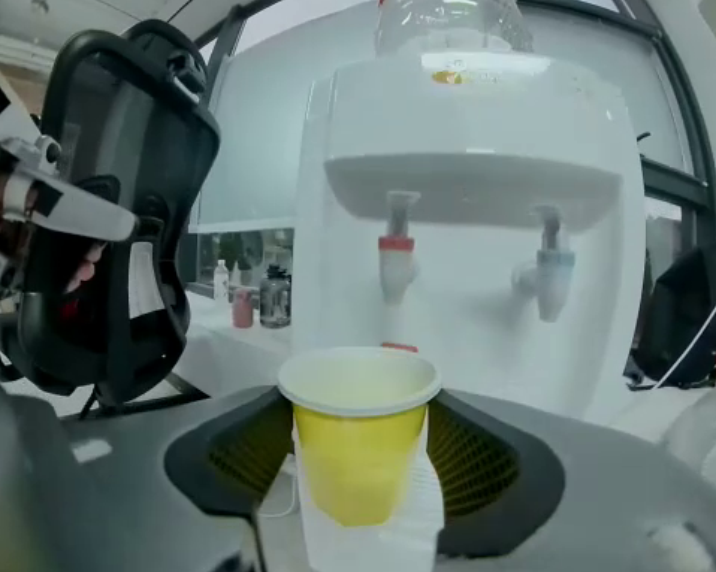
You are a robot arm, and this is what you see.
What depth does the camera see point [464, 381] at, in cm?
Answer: Somewhere near 17.8 cm.
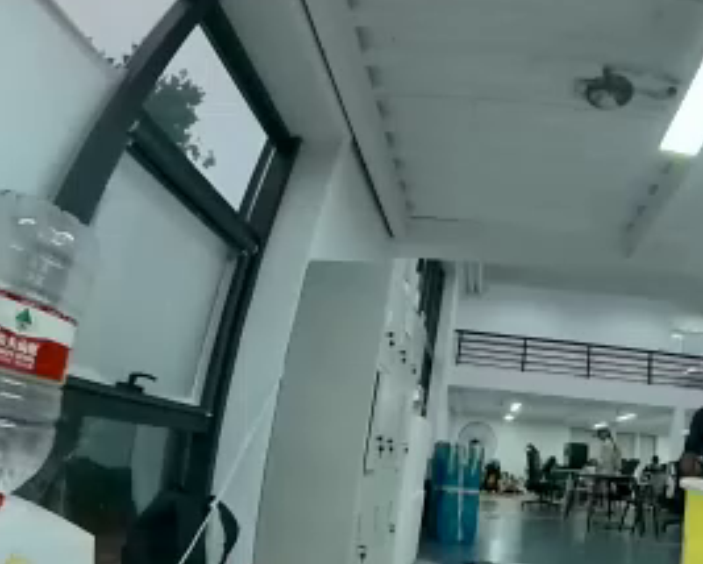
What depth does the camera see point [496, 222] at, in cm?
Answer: Somewhere near 292.0 cm.
